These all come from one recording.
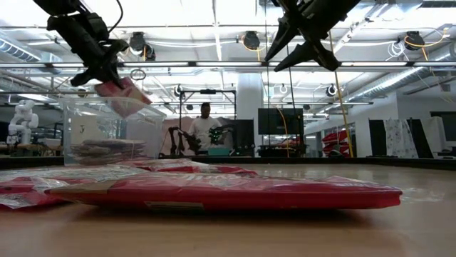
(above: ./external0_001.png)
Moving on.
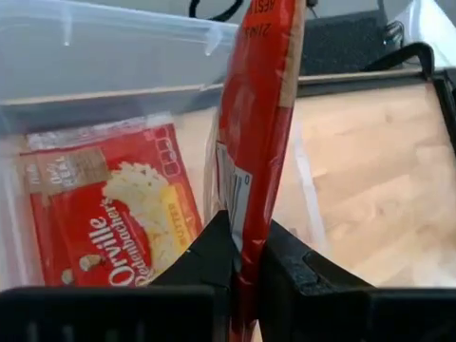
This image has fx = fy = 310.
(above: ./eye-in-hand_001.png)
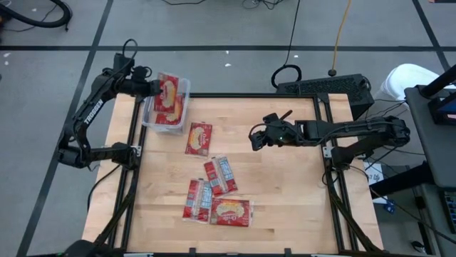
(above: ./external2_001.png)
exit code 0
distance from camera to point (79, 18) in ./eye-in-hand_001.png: 5.6 in.
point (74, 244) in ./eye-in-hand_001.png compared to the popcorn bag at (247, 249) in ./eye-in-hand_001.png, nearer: The popcorn bag at (247, 249) in ./eye-in-hand_001.png.
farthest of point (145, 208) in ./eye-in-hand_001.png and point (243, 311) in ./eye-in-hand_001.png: Point (145, 208) in ./eye-in-hand_001.png.
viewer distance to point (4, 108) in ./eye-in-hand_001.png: 9.1 in.
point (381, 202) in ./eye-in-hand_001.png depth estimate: 19.9 in.
